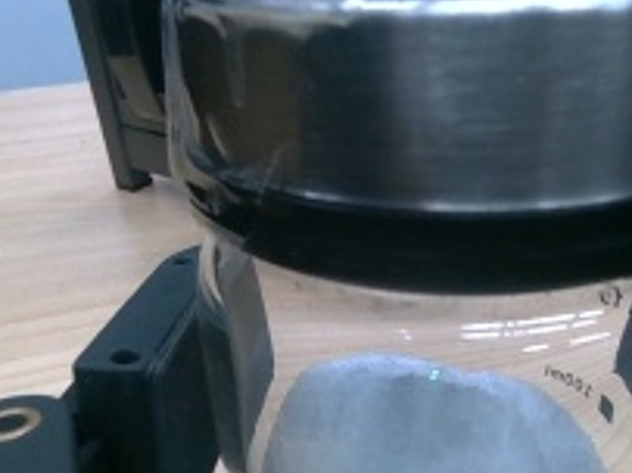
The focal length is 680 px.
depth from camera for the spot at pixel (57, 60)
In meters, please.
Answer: 1.354 m
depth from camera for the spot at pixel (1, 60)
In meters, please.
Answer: 1.335 m
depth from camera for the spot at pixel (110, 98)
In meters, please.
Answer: 0.296 m
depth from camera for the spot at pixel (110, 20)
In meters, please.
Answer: 0.247 m
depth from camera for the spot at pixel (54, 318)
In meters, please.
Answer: 0.228 m
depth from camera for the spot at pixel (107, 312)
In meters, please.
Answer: 0.229 m
